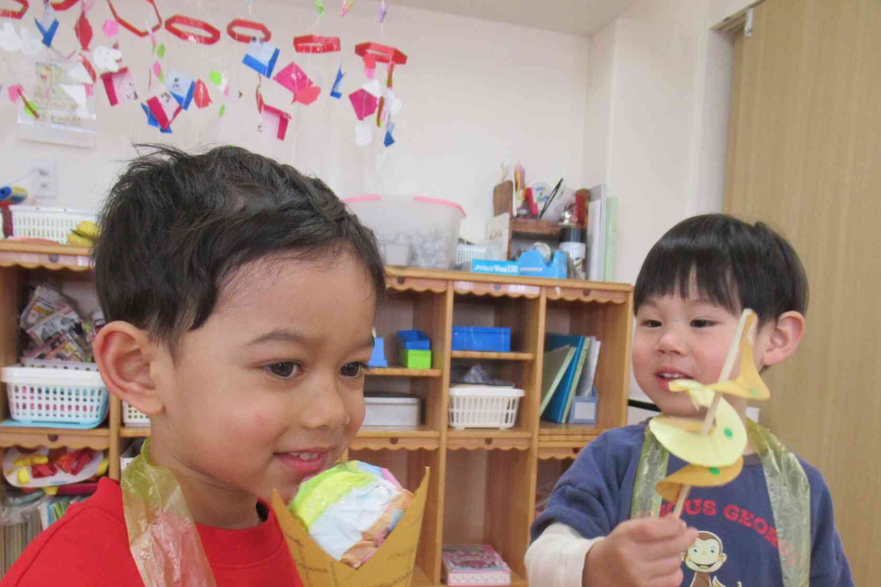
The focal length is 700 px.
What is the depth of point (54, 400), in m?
2.205
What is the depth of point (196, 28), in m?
2.357
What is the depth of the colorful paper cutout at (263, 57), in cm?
238.7
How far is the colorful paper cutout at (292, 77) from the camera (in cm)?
251.2
